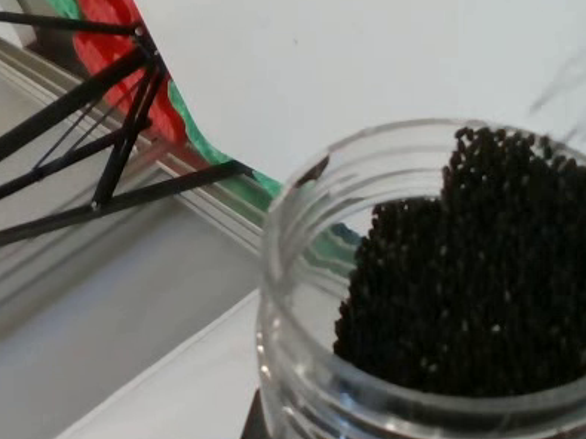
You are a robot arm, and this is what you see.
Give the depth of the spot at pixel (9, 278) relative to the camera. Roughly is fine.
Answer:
around 109 centimeters
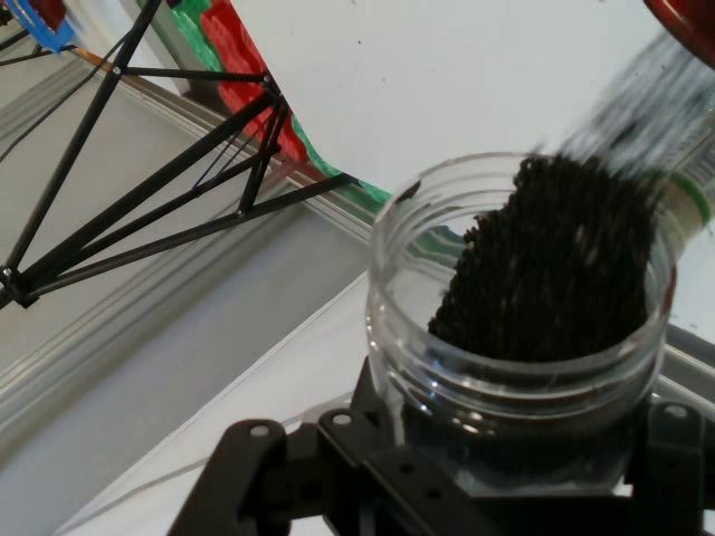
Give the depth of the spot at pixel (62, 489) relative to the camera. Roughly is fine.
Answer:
around 89 centimeters
